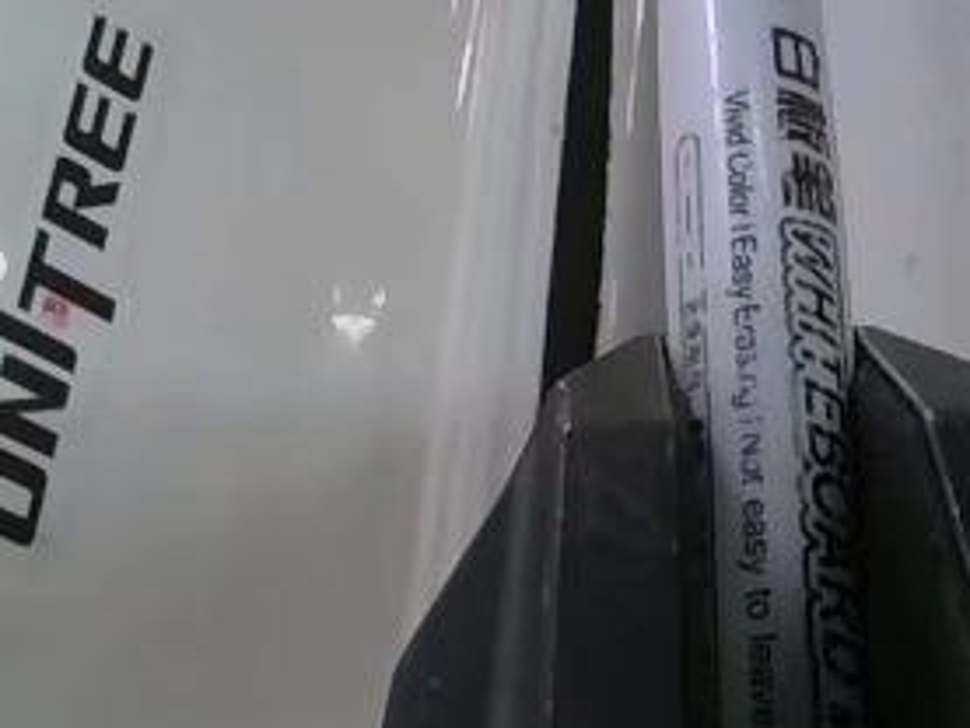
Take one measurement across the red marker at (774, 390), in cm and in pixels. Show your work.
Actual span ≈ 1.0 cm
Edges: (689, 396), (850, 386)
Span in the image = √((850 - 689)² + (396 - 386)²) = 161 px
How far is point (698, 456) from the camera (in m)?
0.086
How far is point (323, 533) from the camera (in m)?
0.134
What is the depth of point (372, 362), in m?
0.144
